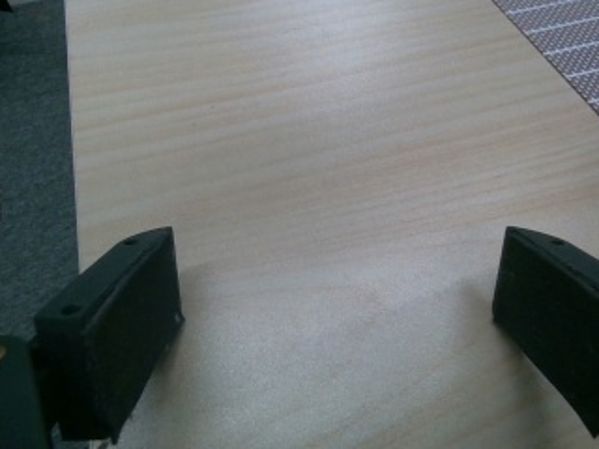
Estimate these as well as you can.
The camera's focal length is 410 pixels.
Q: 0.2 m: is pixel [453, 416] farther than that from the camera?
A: no
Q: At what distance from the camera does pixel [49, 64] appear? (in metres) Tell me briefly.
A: The distance from the camera to pixel [49, 64] is 1.134 m.
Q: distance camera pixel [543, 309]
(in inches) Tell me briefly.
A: In camera coordinates, pixel [543, 309] has a depth of 2.9 in.
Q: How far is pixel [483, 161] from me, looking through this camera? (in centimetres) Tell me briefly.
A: From the lens, pixel [483, 161] is about 12.7 cm away.
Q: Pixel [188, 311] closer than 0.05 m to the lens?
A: no
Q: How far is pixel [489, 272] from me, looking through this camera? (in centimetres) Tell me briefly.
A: The depth of pixel [489, 272] is 10.9 cm.
